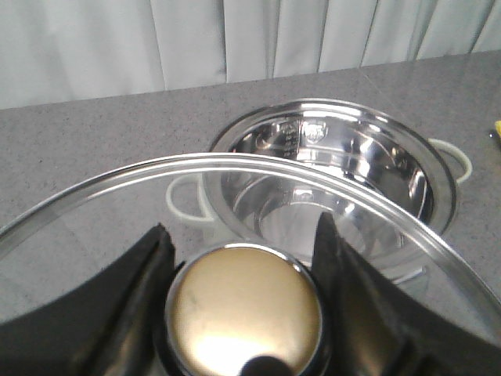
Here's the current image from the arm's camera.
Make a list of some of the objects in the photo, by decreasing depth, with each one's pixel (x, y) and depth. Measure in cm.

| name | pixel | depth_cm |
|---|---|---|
| stainless steel pot | [366, 146] | 44.3 |
| yellow object | [230, 307] | 9.4 |

